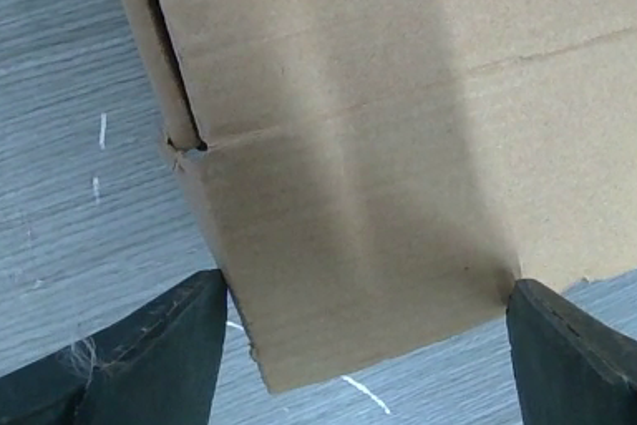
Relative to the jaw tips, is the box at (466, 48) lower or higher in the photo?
Higher
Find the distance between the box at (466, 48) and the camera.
134 mm
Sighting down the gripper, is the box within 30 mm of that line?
No
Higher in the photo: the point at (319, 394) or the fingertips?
The fingertips
